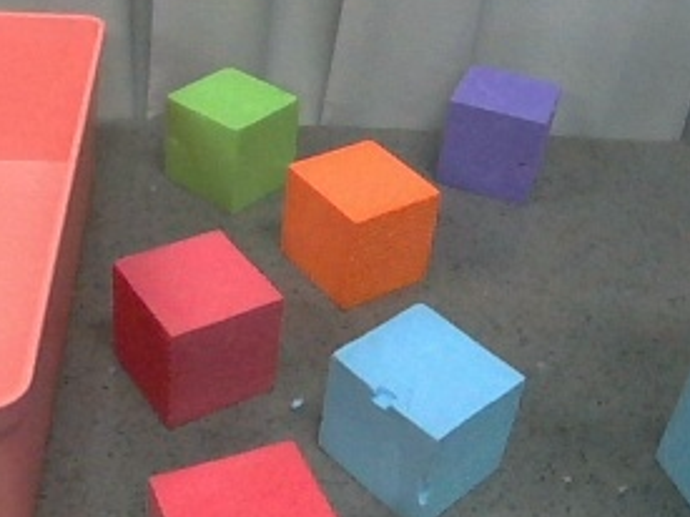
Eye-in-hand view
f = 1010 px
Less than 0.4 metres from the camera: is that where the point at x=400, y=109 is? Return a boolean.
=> false
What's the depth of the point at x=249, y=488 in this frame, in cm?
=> approximately 37.4 centimetres
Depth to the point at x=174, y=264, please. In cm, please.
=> approximately 47.6 centimetres
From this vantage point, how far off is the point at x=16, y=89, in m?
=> approximately 0.613 metres
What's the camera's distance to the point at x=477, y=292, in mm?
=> approximately 593 millimetres
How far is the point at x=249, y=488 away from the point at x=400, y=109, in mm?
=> approximately 409 millimetres
